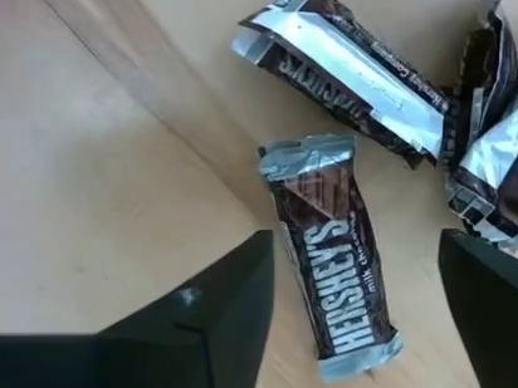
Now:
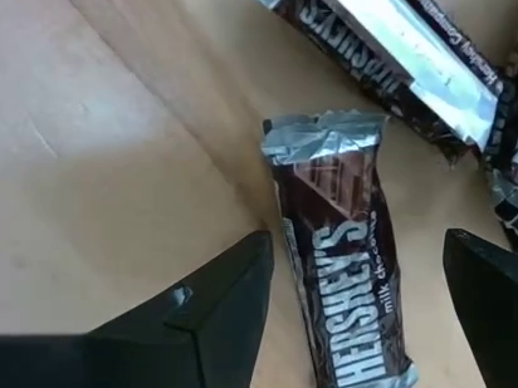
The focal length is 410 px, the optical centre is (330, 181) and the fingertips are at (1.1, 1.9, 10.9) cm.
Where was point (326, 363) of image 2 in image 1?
[324, 335]
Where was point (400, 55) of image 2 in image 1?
[360, 91]
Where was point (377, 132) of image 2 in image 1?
[350, 148]
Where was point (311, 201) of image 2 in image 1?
[300, 207]
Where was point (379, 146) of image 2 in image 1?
[352, 159]
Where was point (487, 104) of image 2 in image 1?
[435, 121]
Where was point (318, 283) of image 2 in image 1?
[312, 271]
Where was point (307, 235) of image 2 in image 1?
[299, 234]
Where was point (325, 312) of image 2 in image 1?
[319, 293]
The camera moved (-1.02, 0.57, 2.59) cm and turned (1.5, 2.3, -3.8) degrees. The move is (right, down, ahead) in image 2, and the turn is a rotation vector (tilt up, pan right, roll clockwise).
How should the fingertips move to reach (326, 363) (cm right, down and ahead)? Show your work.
Match in image 1: (324, 335)
Lens distortion: small
Corrected for the turn = (324, 335) rotated by (-1.5, -2.3, 3.8) degrees = (297, 346)
Shift in x = 297 - 326 = -29 px
Pixels from centre = 297 - 330 = -33 px
Depth = (focal length · move right - pixels from centre · move ahead) / shift = (410 · (-1.02) - (-33) · 2.59) / (-29) = (-418.2 - (-85.47)) / (-29) = -332.73 / (-29) = 11.5 cm
Right of the camera = (x - centre x) · depth / focal length = (326 - 330) · 11.5 / 410 = -0.1 cm
Down from the camera = (y - centre y) · depth / focal length = (363 - 181) · 11.5 / 410 = 5.1 cm
Offset = (right, down, depth) - fingertips = (-0.1, 5.1, 11.5) - (1.1, 1.9, 10.9) = (-1.2, 3.2, 0.6) cm
Between the fingers? no
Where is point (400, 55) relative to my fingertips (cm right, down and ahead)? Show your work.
Match in image 1: (360, 91)
Lens distortion: small
Corrected for the turn = (360, 91) rotated by (-1.5, -2.3, 3.8) degrees = (349, 104)
Shift in x = 349 - 400 = -51 px
Pixels from centre = 349 - 330 = 19 px
Depth = (focal length · move right - pixels from centre · move ahead) / shift = (410 · (-1.02) - 19 · 2.59) / (-51) = (-418.2 - 49.21) / (-51) = -467.41 / (-51) = 9.2 cm
Right of the camera = (x - centre x) · depth / focal length = (400 - 330) · 9.2 / 410 = 1.6 cm
Down from the camera = (y - centre y) · depth / focal length = (55 - 181) · 9.2 / 410 = -2.8 cm
Offset = (right, down, depth) - fingertips = (1.6, -2.8, 9.2) - (1.1, 1.9, 10.9) = (0.5, -4.7, -1.7) cm
Between the fingers? no
